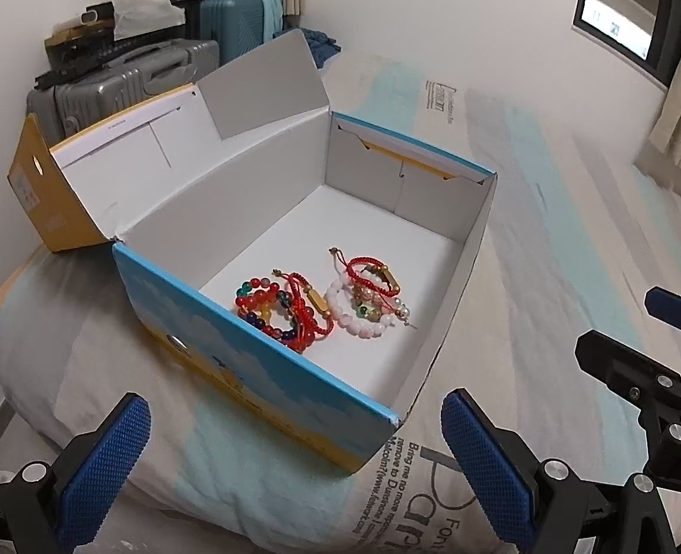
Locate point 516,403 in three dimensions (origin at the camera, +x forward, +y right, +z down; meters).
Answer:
(0.324, 0.183, 0.124)

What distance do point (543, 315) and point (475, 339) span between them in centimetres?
13.3

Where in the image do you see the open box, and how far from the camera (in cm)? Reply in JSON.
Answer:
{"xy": [274, 377], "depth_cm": 21.1}

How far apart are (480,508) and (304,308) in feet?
0.817

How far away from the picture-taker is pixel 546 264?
0.514m

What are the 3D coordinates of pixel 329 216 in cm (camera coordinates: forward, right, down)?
(47.1, -1.3, -7.9)

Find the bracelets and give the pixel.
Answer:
(318, 303)

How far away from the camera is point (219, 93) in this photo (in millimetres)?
510

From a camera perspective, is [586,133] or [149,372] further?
[586,133]

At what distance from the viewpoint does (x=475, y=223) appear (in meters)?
0.431

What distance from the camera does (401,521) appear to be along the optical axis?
0.812 feet

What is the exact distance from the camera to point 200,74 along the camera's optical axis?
73.1 centimetres

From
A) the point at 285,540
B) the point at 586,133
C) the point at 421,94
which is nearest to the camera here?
the point at 285,540

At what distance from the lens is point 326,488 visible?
25.1cm

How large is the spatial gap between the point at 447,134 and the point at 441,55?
52.3 cm

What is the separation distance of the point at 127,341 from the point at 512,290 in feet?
1.486

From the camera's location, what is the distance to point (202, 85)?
0.514 m

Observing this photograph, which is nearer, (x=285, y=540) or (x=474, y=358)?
(x=285, y=540)

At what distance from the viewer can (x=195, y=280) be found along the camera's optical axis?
0.342 m
